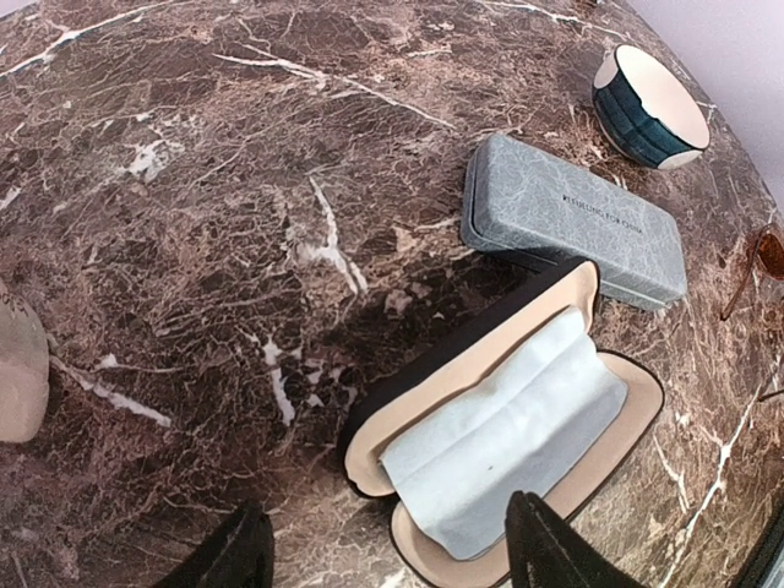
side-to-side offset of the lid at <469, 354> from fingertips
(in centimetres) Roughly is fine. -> 3 right
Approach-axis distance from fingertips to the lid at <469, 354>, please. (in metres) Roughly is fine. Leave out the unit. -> 0.08
